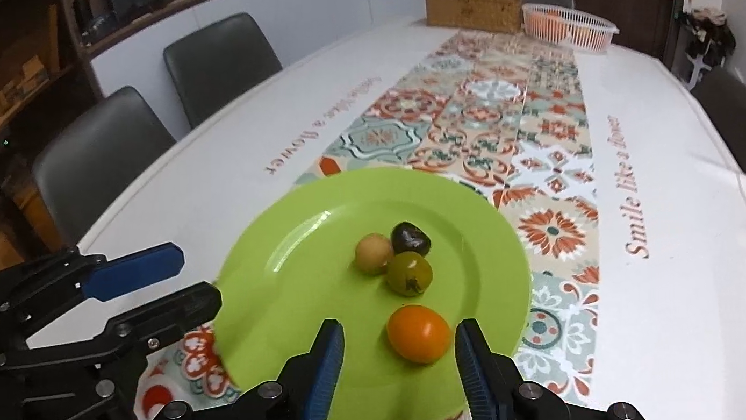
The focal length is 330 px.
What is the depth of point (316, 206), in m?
0.27
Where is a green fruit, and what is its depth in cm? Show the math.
Position in the image: (408, 271)
Edges: (392, 258), (424, 290)
Span in pixels = sqrt((424 - 392)^2 + (290 - 258)^2) = 45 px
Actual span: about 2.9 cm
Depth = focal length * actual span / span in pixels = 330 * 2.9 / 45 = 21.3 cm
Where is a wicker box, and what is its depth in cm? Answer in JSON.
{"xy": [452, 9], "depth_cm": 72.5}
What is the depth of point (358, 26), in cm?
153.2
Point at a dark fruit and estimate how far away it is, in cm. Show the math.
Position in the image: (408, 237)
Edges: (390, 236), (430, 240)
Span in pixels = sqrt((430 - 390)^2 + (240 - 236)^2) = 40 px
Actual span: about 2.7 cm
Depth = focal length * actual span / span in pixels = 330 * 2.7 / 40 = 22.3 cm
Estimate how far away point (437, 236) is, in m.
0.25
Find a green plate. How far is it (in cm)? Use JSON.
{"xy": [288, 274], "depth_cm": 23.9}
